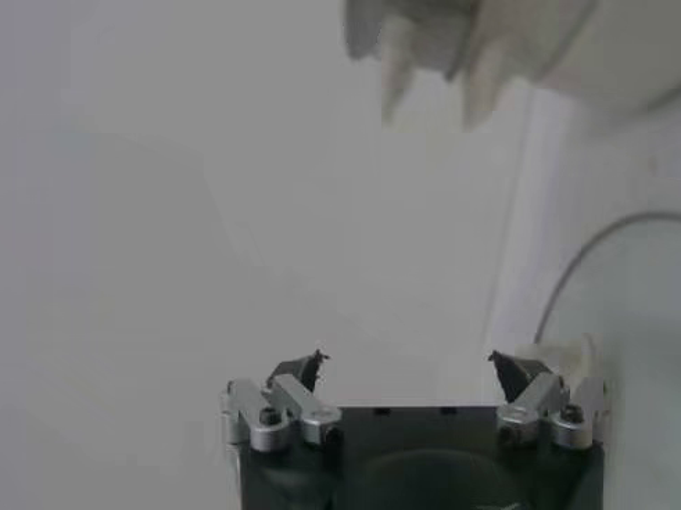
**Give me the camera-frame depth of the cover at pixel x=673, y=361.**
~252 millimetres

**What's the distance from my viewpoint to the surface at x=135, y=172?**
~584 millimetres

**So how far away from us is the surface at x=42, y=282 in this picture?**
~582 millimetres

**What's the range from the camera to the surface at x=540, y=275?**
~465 millimetres

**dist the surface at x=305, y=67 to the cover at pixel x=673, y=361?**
~515 millimetres

